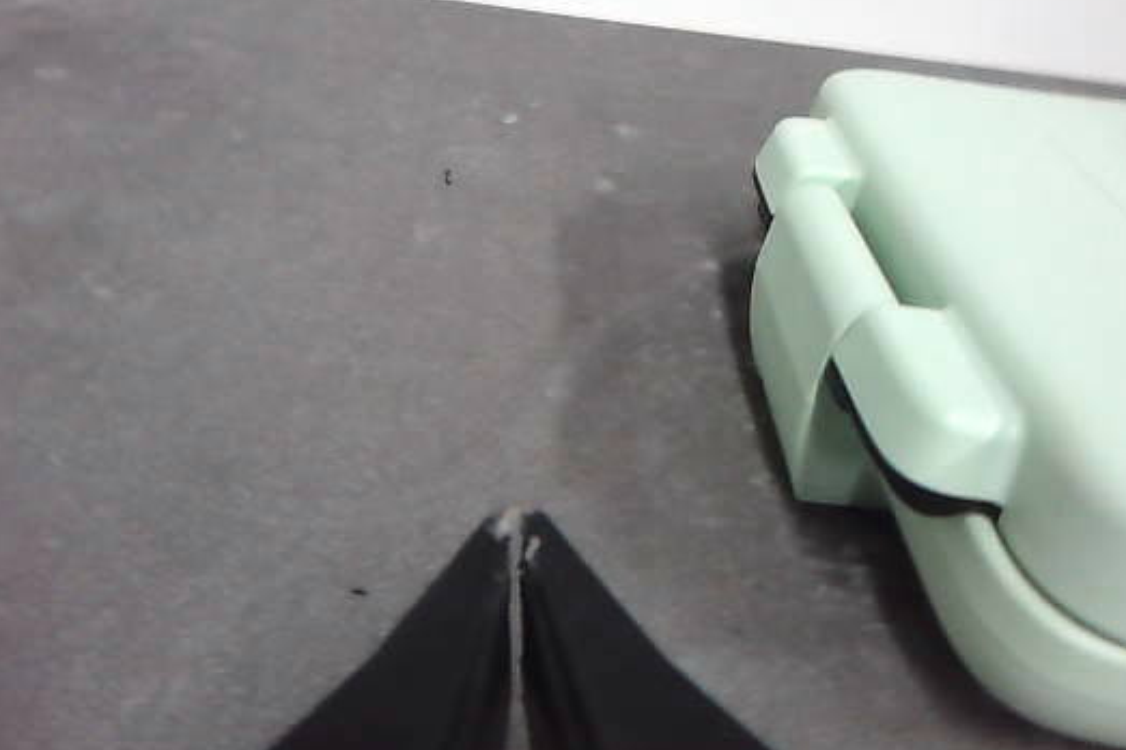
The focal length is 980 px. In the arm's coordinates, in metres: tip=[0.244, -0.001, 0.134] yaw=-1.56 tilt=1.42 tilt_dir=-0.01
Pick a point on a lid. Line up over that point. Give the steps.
Lid: pixel (1019, 380)
Spot straight below the gripper: below the image
Gap right in the image ≈ 0.117 m
Gap up in the image ≈ 0.094 m
Image right, in the arm's axes = (cos(yaw), sin(yaw)) = (cos(-1.56), sin(-1.56)) = (0.011, -1.000)
Image up, in the arm's axes = (-sin(yaw), cos(yaw)) = (1.000, 0.011)
Move = gap right × image right + gap up × image up = 0.117 × (0.011, -1.000) + 0.094 × (1.000, 0.011) = (0.095, -0.116) m
Target = tip + move = (0.244, -0.001) + (0.095, -0.116) = (0.339, -0.117) m
Distance to move = √(0.095² + (-0.116)²) = 0.150 m
Lined up before moving (within 0.02 m)? 0.150 ≥ 0.02, so no
